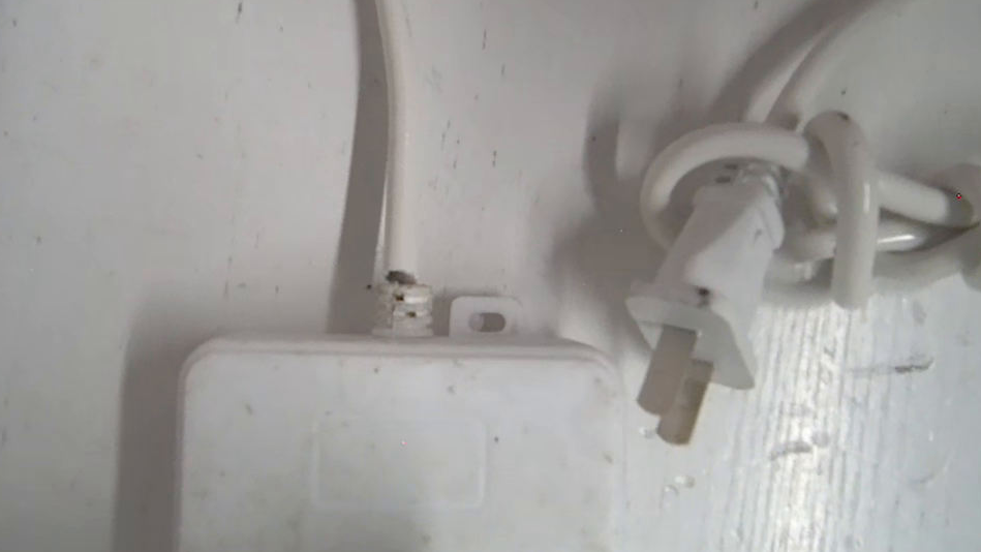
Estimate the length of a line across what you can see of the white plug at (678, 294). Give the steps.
Actual span ≈ 2.1 cm
Endpoints: (635, 286), (755, 310)
Apparent span = sqrt((755 - 635)^2 + (310 - 286)^2) = 122 px
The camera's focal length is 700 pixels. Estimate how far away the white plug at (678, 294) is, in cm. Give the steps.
Distance from the camera = focal length * actual span / apparent span = 700 * 2.1 / 122 = 12.0 cm
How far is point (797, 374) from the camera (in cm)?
15.0
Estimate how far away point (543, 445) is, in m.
0.119
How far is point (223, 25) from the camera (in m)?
0.153
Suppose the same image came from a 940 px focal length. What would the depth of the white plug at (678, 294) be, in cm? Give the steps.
Distance from the camera = focal length * actual span / apparent span = 940 * 2.1 / 122 = 16.2 cm
